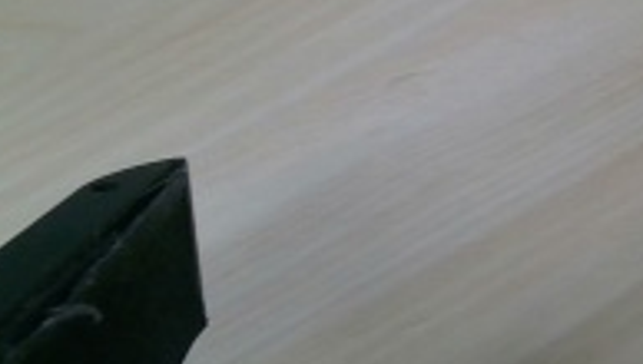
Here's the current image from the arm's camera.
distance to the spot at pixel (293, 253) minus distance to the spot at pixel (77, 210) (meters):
0.084
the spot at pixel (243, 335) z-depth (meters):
0.160
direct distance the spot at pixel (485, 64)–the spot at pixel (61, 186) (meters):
0.105
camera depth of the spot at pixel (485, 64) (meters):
0.180
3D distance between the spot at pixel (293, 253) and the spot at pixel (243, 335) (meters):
0.020
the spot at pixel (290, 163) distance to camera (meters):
0.175
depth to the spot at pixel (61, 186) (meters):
0.180
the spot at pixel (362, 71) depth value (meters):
0.183
